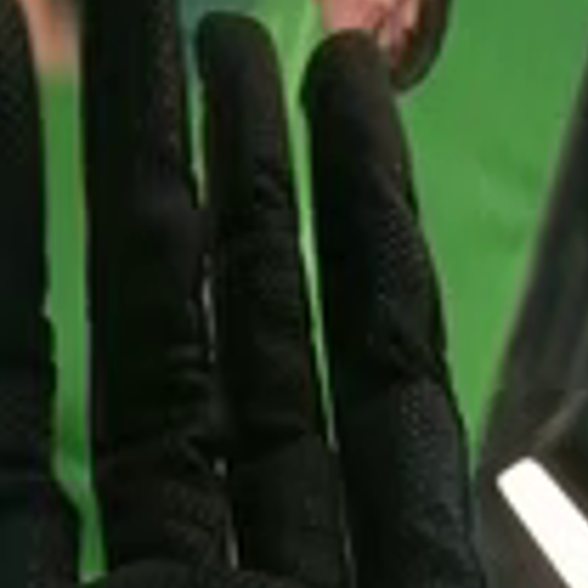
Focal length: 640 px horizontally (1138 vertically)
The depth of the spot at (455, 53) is 1.4 m.
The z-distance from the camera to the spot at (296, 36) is 1.3 m.
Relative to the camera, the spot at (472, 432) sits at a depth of 1.4 m.
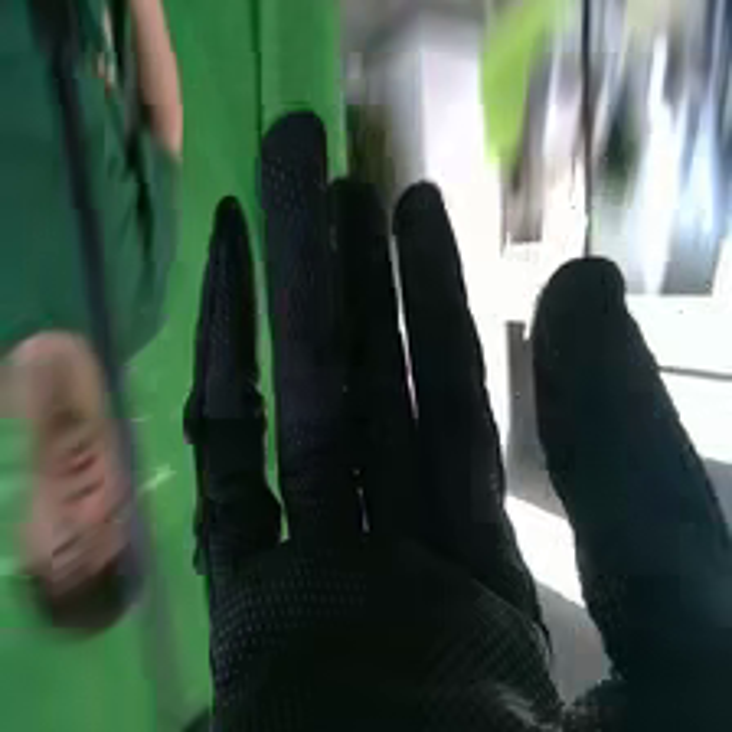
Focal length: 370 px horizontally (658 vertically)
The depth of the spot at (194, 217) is 1.1 m.
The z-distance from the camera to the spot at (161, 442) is 1.0 m.
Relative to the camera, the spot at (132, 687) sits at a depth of 1.0 m.
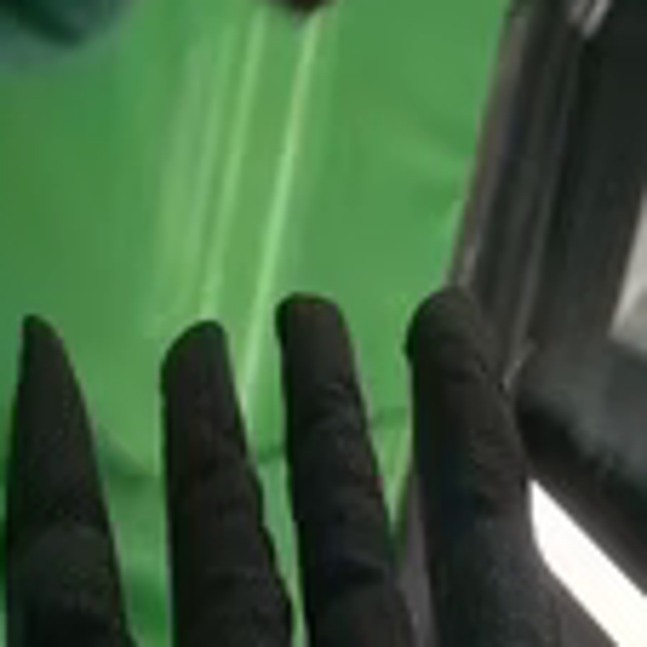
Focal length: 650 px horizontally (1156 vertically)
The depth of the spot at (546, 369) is 2.3 m.
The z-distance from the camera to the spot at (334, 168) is 1.4 m.
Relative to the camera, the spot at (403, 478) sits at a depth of 1.5 m.
